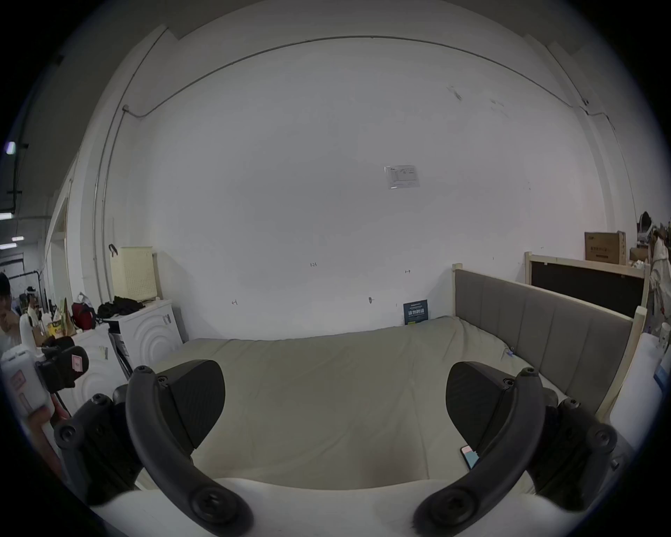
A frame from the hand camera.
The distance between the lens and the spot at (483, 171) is 1141 mm.
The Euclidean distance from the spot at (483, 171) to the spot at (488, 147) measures 272 mm.
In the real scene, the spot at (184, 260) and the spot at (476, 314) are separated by 2128 mm, point to point.
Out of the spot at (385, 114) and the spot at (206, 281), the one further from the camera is the spot at (206, 281).
